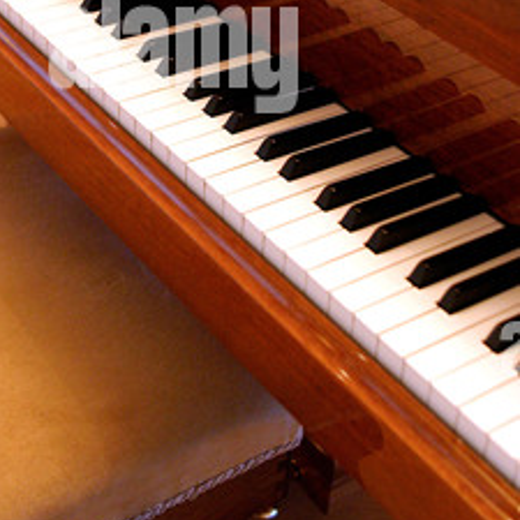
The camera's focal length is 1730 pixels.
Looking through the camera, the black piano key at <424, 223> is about 1175mm away.
